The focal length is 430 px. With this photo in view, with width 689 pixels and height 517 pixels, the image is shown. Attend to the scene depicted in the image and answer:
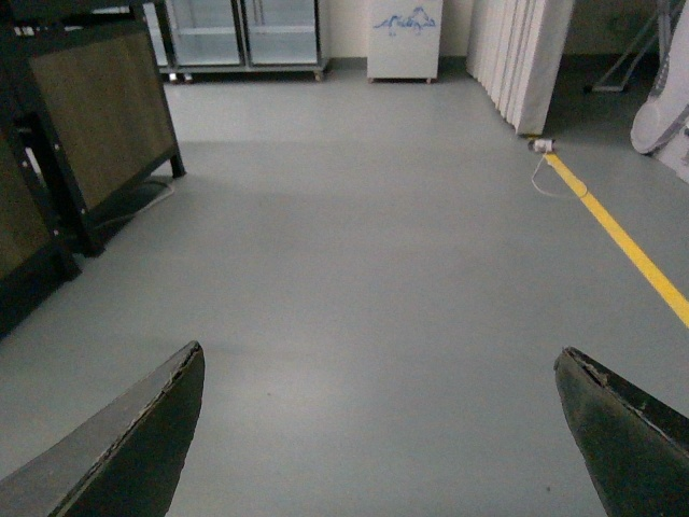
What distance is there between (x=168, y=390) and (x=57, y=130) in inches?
54.88

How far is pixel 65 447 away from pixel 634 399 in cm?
9.8

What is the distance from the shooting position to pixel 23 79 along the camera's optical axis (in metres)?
1.078

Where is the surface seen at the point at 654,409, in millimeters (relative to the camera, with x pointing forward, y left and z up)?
(76, -55, -26)

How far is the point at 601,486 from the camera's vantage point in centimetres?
8.5

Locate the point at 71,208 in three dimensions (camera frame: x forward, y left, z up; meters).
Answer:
(1.242, 0.799, 0.162)

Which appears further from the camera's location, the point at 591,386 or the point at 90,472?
the point at 591,386

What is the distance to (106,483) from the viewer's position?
0.065 m

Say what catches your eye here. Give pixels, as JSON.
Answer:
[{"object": "white cabinet", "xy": [404, 44]}]

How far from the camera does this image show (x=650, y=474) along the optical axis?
73 mm

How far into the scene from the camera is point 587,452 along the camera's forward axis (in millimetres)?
89

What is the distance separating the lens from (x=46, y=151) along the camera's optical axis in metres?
1.158

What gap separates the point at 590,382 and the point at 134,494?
8.9 centimetres

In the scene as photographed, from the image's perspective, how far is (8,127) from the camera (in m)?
1.043

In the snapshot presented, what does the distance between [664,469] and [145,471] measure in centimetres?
8.8

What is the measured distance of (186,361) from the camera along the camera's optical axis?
3.50 inches

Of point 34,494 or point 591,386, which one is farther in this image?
point 591,386
